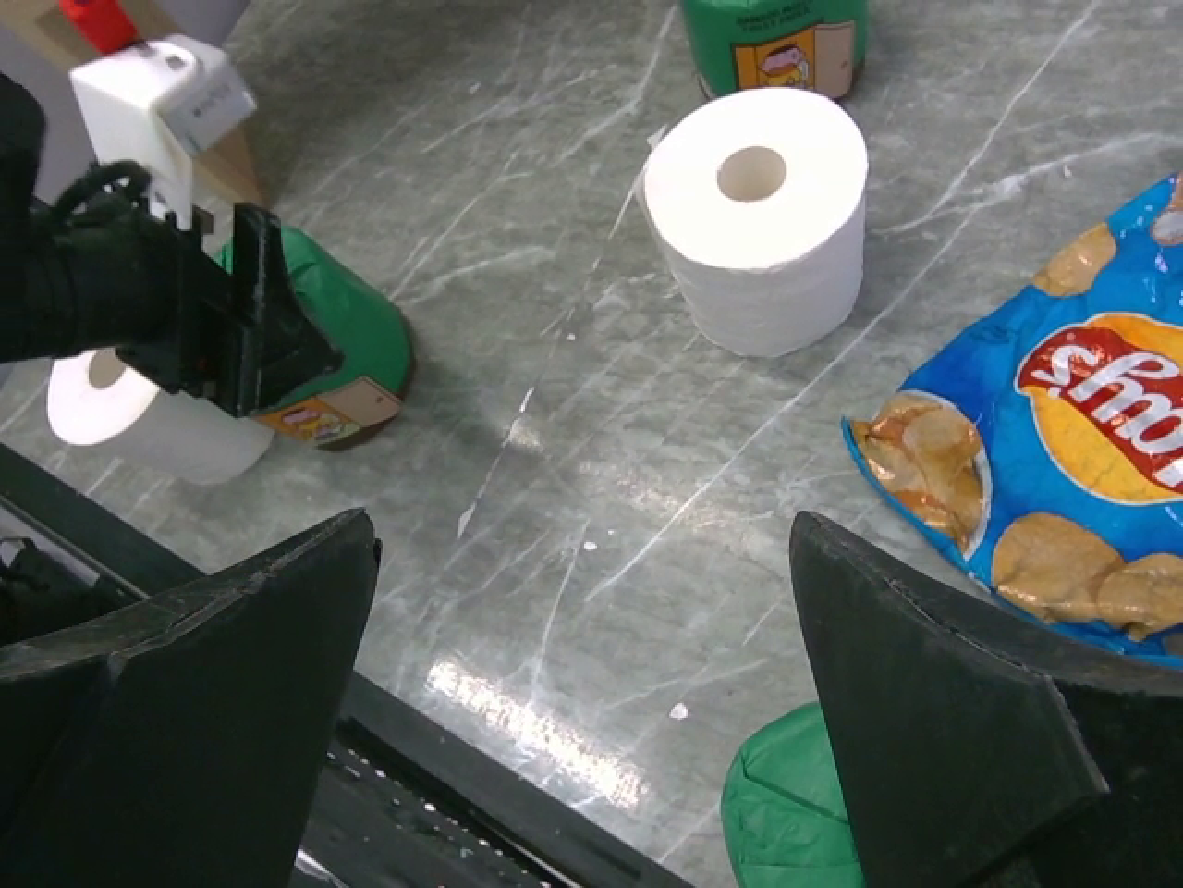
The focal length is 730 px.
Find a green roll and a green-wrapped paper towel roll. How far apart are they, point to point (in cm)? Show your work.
Green roll: pixel (749, 45), depth ~ 42.1 cm
Green-wrapped paper towel roll: pixel (352, 402), depth ~ 46.8 cm
Offset across the image ~ 32.3 cm
Depth offset = 46.8 - 42.1 = 4.7 cm
Straight-line distance = sqrt(offset across the image**2 + depth offset**2) = sqrt(32.3**2 + 4.7**2) = 32.6 cm
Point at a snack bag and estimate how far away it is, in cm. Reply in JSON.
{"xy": [1028, 448], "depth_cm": 35.5}
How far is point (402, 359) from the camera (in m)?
0.497
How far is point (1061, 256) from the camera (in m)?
0.388
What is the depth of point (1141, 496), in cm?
34.0
